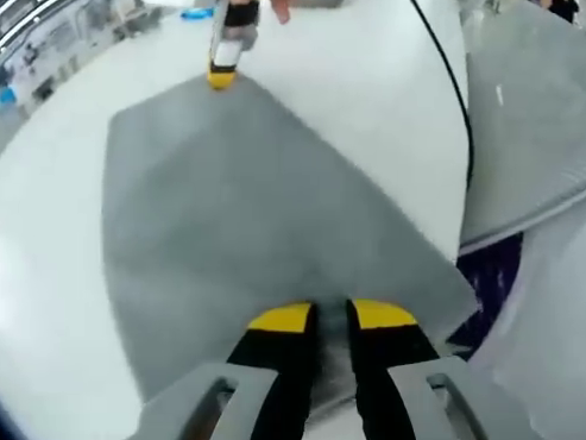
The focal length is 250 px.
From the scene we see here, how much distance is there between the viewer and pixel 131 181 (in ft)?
0.61

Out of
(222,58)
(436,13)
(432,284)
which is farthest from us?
(436,13)

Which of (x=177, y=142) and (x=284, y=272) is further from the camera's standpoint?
(x=177, y=142)

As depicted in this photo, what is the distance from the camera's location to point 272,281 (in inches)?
5.37

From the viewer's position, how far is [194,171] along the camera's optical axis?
18.3 centimetres

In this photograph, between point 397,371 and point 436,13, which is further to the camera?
point 436,13

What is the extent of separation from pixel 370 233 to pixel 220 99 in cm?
19.0

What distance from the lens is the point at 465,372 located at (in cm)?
5.0

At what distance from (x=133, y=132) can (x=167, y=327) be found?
189mm

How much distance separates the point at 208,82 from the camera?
0.779ft

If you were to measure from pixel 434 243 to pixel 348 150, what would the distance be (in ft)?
0.33

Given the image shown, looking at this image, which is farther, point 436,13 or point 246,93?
point 436,13

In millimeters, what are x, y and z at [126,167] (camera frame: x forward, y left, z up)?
(192, 154, 43)

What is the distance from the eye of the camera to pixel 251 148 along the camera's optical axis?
19.1 cm

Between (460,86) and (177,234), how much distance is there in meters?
0.36

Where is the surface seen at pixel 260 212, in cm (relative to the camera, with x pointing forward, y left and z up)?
(16.3, 2.1, 0.5)

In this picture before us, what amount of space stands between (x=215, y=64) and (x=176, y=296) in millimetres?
199

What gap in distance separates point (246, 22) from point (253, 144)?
10.6 cm

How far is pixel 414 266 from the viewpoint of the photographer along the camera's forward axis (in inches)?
5.14

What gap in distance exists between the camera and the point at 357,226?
14.8cm

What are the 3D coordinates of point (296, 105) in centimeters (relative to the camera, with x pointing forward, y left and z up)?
(24.2, -0.1, 11.7)

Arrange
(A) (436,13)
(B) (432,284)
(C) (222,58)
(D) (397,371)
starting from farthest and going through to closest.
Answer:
(A) (436,13)
(C) (222,58)
(B) (432,284)
(D) (397,371)

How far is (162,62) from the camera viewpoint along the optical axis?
40.1 cm
